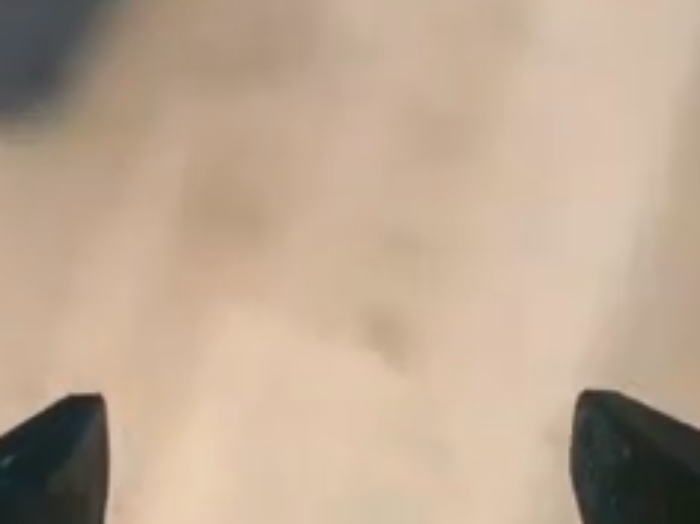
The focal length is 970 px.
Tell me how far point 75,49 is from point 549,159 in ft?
0.489

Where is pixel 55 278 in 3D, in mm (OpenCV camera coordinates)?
(-86, 5, 273)

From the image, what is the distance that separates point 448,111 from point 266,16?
65 mm

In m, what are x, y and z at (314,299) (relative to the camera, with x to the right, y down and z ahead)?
(-0.010, 0.010, 0.263)

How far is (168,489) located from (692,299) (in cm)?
14.2

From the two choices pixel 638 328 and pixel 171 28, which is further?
pixel 171 28

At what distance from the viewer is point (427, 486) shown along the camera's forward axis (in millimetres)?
242

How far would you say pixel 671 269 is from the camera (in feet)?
0.841

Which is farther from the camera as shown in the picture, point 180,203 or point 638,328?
point 180,203

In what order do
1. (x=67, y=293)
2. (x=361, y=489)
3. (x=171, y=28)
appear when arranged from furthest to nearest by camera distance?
(x=171, y=28), (x=67, y=293), (x=361, y=489)

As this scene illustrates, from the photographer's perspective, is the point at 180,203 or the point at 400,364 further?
the point at 180,203

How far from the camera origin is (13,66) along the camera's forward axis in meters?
0.276

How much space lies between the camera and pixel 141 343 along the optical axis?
0.263 metres

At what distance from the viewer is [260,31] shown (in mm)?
295

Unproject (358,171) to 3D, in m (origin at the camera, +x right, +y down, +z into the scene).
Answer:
(0.002, -0.026, 0.275)

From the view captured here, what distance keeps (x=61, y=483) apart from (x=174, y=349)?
179mm

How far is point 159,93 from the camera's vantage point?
0.291 metres

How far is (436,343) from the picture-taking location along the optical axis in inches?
10.05

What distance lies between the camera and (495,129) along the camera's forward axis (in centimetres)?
27.5

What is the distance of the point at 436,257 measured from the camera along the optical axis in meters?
0.264

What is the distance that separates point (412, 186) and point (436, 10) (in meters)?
0.058

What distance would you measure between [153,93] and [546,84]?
0.115 metres

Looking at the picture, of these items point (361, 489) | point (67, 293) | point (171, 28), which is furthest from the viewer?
point (171, 28)
